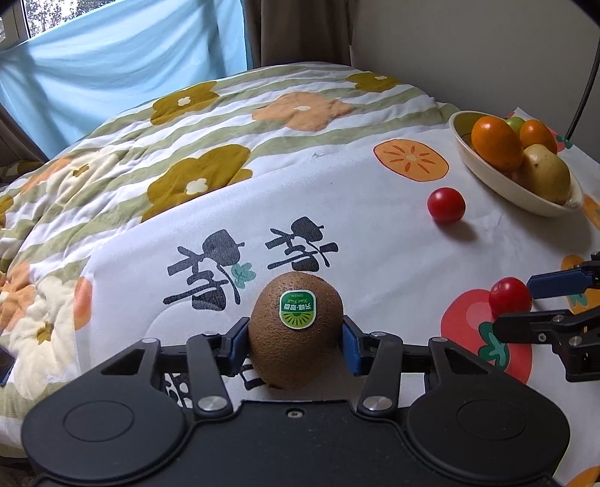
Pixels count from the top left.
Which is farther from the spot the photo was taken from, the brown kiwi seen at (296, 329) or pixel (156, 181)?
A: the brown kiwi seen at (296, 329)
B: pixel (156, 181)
B
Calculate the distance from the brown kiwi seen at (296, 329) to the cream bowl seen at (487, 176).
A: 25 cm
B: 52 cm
A
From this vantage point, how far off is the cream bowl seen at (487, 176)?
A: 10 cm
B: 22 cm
B
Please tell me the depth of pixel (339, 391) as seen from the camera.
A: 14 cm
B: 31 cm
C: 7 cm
A
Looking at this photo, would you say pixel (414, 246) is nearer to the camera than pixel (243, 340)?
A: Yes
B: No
B
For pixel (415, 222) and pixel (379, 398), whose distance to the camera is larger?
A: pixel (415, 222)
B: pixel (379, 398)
A
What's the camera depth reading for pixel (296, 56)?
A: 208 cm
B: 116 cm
B
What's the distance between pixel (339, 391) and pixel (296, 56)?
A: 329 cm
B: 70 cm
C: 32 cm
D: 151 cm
D
